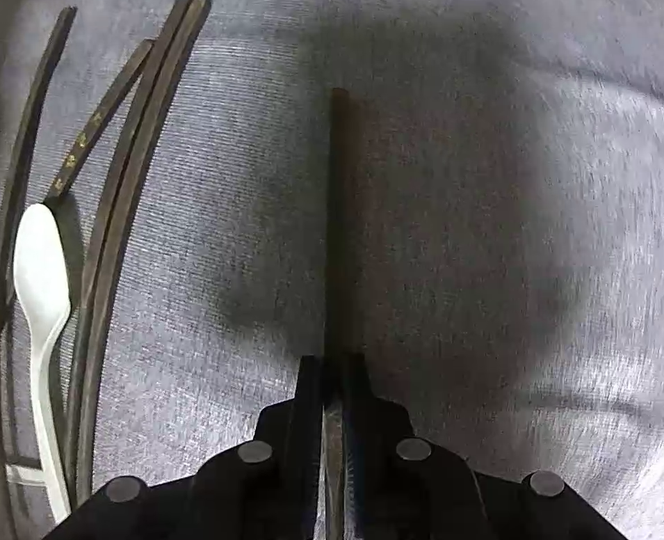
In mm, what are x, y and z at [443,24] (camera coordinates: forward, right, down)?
(128, 39, -85)

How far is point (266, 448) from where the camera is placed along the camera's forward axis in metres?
0.08

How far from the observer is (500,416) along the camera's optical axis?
4.85 inches

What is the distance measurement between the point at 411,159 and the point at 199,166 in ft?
0.23

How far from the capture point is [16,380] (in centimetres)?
14.1

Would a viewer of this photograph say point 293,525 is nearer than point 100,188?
Yes

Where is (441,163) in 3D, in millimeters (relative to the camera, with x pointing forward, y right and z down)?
(127, 34, -33)

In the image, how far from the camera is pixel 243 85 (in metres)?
0.13

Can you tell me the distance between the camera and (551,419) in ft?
0.40

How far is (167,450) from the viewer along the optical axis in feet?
0.44

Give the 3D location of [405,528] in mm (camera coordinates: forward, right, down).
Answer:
(68, 14, 48)

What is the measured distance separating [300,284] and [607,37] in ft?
0.49

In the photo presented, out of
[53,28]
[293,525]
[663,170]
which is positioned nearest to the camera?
[293,525]

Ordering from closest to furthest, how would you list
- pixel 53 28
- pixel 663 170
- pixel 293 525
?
pixel 293 525
pixel 663 170
pixel 53 28

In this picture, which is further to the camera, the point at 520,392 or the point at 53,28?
the point at 53,28

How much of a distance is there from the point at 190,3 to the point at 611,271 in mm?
182

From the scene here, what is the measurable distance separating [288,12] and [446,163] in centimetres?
7.9

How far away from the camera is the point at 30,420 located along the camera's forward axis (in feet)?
0.45

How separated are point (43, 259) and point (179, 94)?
0.260 ft

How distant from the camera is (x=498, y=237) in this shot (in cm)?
12.5

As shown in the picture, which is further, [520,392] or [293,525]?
[520,392]

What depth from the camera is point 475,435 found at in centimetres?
12.4

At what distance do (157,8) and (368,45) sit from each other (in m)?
0.09
